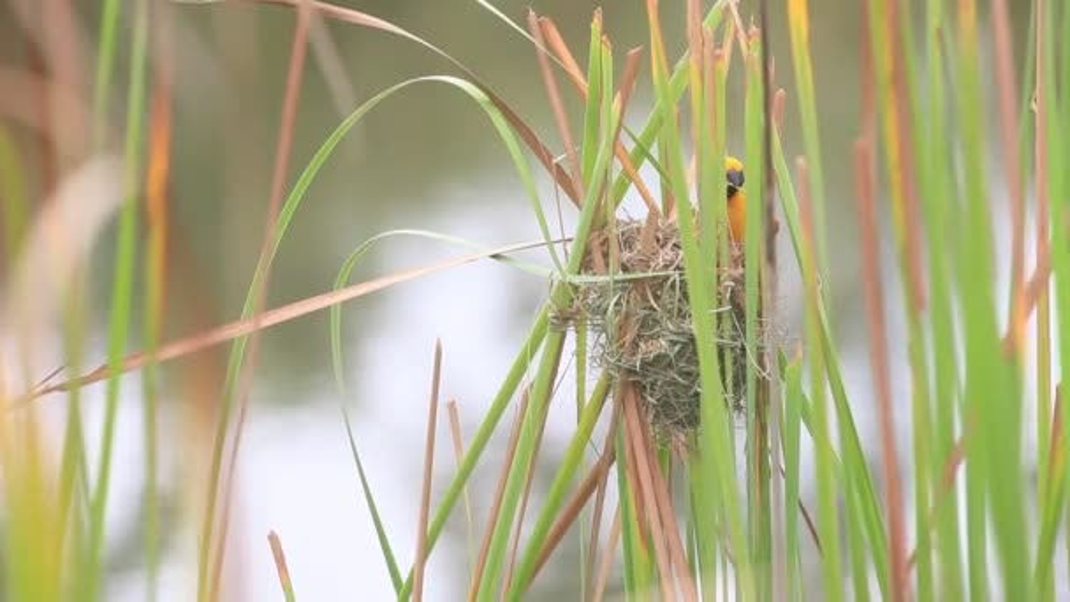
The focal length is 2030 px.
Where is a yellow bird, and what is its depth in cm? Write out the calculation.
Pixel: (736, 199)
Opposite edges: (732, 157), (740, 243)
Size in pixels = sqrt((740 - 732)^2 + (243 - 157)^2) = 86 px
Real size: about 7.0 cm
Depth = focal length * real size / size in pixels = 2030 * 7.0 / 86 = 165.2 cm
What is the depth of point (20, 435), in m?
0.82
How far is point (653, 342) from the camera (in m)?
1.22
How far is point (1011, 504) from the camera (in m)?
0.87
